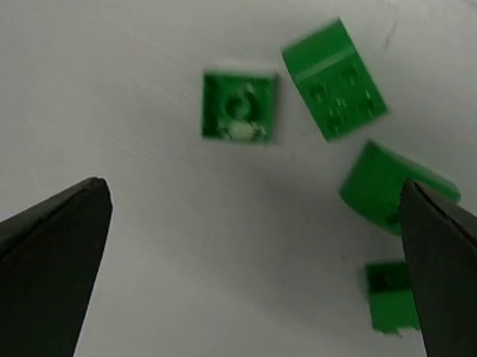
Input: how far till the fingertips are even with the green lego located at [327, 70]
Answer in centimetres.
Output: Still 9.3 cm.
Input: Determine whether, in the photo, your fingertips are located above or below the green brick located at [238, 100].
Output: The fingertips appear below the green brick located at [238, 100] in the photo.
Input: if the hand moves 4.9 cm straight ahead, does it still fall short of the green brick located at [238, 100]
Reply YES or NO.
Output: YES
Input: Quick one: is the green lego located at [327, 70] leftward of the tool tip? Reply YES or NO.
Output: NO
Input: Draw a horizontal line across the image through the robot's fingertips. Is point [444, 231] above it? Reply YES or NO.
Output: NO.
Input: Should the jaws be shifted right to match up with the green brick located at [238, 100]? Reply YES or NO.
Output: NO
